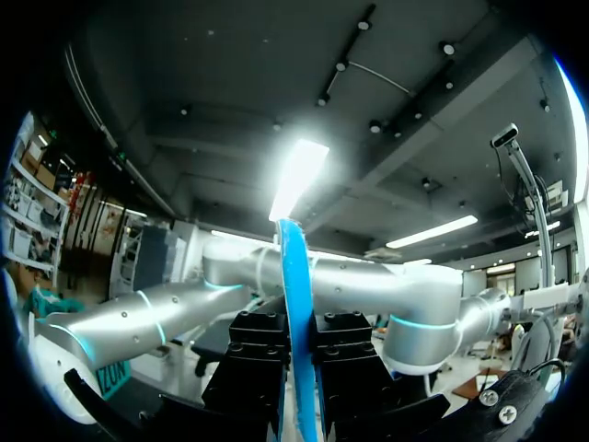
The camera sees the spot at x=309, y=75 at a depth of 1.3 m.
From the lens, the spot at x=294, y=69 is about 1.3 m away.
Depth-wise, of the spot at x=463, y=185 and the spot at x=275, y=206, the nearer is the spot at x=463, y=185.
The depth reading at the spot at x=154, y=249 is 1.4 m.
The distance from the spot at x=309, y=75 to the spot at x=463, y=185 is 2.6 m.
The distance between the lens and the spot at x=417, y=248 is 4.5 m.
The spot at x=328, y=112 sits 1.7 m from the camera.
